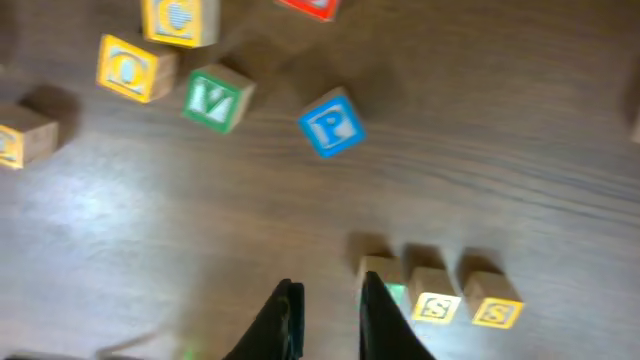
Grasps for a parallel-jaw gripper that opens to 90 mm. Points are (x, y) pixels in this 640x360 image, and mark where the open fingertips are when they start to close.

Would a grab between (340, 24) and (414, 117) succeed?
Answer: No

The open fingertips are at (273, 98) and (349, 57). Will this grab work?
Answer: No

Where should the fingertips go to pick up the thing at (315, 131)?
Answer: [[298, 137], [369, 97]]

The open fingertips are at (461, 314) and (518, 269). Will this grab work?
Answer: Yes

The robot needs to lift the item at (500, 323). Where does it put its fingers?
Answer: [[451, 311], [528, 273]]

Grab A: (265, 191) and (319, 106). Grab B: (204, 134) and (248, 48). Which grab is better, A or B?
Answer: B

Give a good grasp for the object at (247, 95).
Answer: [[185, 75], [262, 111]]

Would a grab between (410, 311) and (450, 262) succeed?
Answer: Yes

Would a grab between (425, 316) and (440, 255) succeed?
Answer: Yes

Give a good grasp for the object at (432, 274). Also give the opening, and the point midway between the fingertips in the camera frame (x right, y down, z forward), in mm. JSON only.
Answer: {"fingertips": [[405, 305], [427, 263]], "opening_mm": 50, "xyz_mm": [82, 90, 279]}

